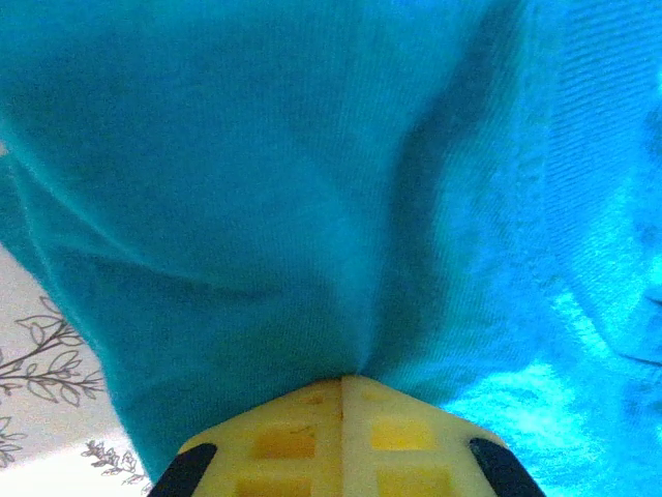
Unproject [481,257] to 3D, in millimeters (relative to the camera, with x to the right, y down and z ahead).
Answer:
(29, 2, 78)

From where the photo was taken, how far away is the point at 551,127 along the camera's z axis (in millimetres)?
71

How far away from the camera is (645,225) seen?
3.48 inches

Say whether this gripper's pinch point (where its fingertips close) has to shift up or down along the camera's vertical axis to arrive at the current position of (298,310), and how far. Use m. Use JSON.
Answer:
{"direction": "up", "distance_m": 0.023}

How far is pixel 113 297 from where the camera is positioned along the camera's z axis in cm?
7.0

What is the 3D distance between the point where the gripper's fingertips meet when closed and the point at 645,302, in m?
0.078

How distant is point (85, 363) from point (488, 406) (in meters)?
0.088

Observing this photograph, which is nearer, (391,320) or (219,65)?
(219,65)

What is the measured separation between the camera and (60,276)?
0.222 ft

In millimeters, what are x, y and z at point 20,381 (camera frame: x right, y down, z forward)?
(-59, 25, 74)

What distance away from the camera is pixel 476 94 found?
6.7 cm

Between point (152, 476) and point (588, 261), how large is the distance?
105 millimetres

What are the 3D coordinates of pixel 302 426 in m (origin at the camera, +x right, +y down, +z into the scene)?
(-0.006, 0.031, 0.071)

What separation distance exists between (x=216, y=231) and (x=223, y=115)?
19mm

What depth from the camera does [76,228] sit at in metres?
0.066

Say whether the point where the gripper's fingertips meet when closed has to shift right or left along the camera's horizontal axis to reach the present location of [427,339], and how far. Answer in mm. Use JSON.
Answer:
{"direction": "right", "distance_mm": 18}

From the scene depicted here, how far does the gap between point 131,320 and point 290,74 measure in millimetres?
50

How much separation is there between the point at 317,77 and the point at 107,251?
0.045 m

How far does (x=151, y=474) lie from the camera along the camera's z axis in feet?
0.281

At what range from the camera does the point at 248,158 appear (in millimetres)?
66

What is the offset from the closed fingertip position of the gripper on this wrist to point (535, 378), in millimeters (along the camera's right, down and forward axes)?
(46, -4, 1)

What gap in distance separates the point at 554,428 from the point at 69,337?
0.115 meters

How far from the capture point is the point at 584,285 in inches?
3.53

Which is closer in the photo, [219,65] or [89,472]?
[219,65]
